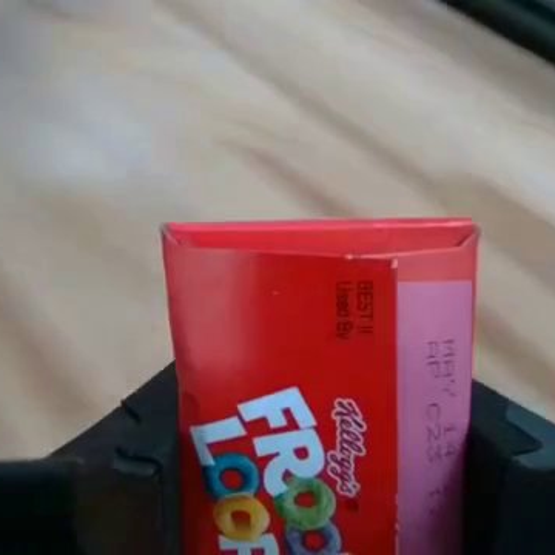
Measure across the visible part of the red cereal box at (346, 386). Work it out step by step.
Physical size ≈ 4.1 cm
Opposite edges: (179, 386), (470, 386)
Size in the image = 470 - 179 = 291 px
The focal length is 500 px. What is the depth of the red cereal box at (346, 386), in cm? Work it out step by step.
Depth = focal length × physical size / size in the image = 500 × 4.1 / 291 = 7.0 cm
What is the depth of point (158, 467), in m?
0.06
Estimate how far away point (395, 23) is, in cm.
30.6
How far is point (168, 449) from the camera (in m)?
0.07
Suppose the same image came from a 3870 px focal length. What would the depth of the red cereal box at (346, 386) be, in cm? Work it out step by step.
Depth = focal length × physical size / size in the image = 3870 × 4.1 / 291 = 54.5 cm
